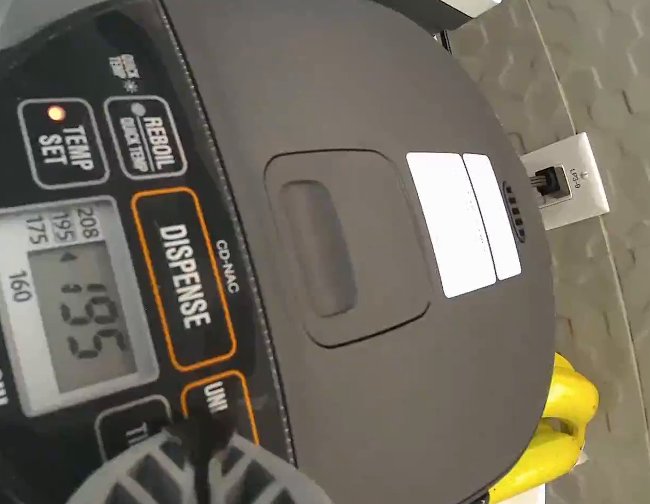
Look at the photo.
Operator: What distance is there between pixel (x=285, y=493) and pixel (x=354, y=201) (millimetres)? Roughly is fine.
Robot: 101 mm
Operator: Which is farther away in this picture, the DISPENSE button seen at (x=188, y=278) or pixel (x=352, y=338)?
Robot: pixel (x=352, y=338)
Operator: Relative to the camera, is pixel (x=285, y=493) farther off than pixel (x=178, y=373)?
Robot: nope
Operator: How much farther from the viewer is pixel (x=636, y=500) than pixel (x=440, y=346) (millimetres)? Roughly is fine.
Robot: 294 mm
Operator: Less than 300 mm between the lens and pixel (x=482, y=404)?
Robot: yep
Operator: From the camera, how far is pixel (x=354, y=201) (millimetres)? Roughly is fine.
Robot: 168 mm
Operator: What is the true 3D distance from the DISPENSE button seen at (x=188, y=278) to pixel (x=352, y=338) (millimetres)? Roughly is fine.
Robot: 54 mm
